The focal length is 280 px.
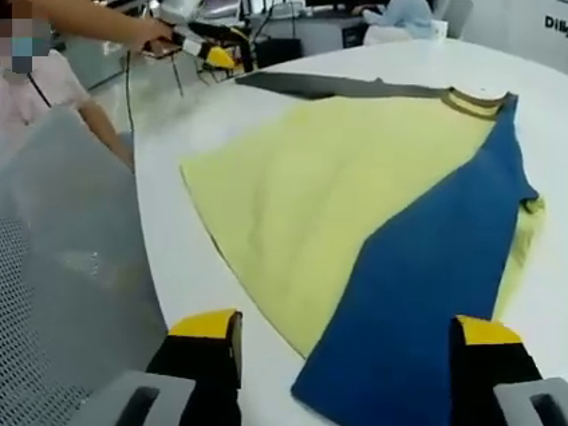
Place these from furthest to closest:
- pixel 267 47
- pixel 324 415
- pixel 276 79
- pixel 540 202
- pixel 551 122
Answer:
pixel 267 47
pixel 276 79
pixel 551 122
pixel 540 202
pixel 324 415

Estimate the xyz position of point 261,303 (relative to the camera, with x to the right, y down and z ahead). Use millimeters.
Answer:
(-17, 62, 188)

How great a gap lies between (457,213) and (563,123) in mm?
372

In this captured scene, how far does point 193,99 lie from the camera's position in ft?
1.887

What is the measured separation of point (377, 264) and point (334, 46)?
7.589 ft

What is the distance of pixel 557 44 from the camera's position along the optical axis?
115.5cm

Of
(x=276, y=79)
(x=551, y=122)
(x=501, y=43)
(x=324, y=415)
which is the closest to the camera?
(x=324, y=415)

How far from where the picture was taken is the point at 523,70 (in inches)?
20.04

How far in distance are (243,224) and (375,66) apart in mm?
525

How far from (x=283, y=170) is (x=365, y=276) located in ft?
0.498

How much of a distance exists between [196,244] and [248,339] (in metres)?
0.105

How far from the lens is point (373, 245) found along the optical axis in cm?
20.1

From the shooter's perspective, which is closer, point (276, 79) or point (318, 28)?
point (276, 79)

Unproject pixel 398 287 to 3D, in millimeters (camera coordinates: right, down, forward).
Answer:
(73, 50, 171)

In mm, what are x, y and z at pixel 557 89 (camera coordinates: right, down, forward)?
(661, -299, 398)

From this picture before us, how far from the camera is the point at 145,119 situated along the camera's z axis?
0.546 m

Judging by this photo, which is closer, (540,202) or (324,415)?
(324,415)

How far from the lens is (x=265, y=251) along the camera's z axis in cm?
22.0

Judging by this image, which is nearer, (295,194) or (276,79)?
(295,194)

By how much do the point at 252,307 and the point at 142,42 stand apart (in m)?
0.490

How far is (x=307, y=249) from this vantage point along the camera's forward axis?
0.214m

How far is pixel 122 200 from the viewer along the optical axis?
1.003 ft

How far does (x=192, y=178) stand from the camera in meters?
0.321
